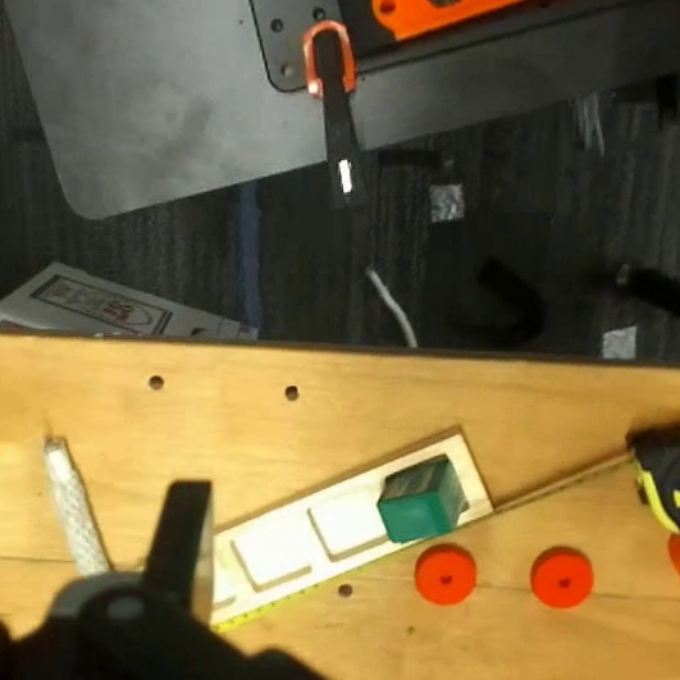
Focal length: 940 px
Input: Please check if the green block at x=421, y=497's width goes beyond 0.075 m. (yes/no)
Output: No
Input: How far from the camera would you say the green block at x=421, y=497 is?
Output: 517 mm
